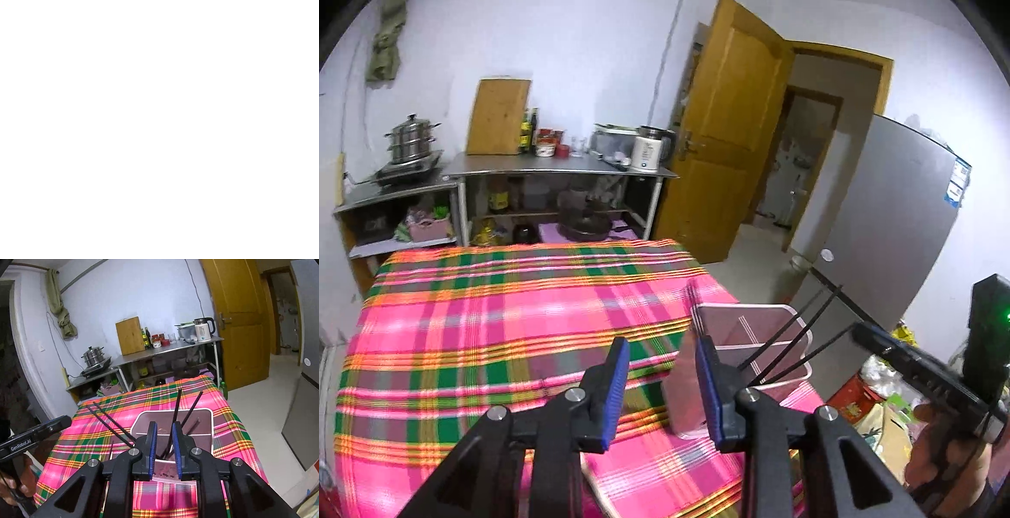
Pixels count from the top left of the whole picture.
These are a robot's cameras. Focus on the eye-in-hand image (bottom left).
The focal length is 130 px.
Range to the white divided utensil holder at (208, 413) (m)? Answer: ~0.23 m
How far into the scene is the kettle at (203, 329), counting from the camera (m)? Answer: ~1.13 m
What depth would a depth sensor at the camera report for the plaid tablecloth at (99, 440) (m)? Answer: ~0.42 m
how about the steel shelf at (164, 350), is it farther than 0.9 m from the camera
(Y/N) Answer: Y
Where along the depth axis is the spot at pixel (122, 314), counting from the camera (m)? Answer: ~1.44 m
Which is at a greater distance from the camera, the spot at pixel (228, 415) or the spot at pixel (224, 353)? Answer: The spot at pixel (224, 353)
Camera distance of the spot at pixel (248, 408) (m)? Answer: ~1.23 m
